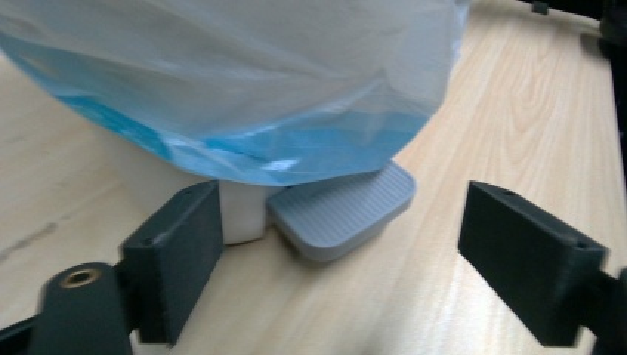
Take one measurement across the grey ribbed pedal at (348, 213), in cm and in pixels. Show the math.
Actual size ≈ 6.3 cm
Endpoints: (283, 230), (409, 199)
Size in pixels = √((409 − 283)² + (230 − 199)²) = 130 px
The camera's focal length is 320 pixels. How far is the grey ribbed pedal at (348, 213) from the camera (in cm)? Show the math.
Depth = focal length × actual size / size in pixels = 320 × 6.3 / 130 = 15.5 cm
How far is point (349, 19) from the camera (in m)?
0.10
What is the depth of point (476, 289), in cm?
15.5
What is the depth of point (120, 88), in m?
0.09
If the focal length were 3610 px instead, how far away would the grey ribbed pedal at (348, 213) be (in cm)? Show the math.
Depth = focal length × actual size / size in pixels = 3610 × 6.3 / 130 = 174.9 cm
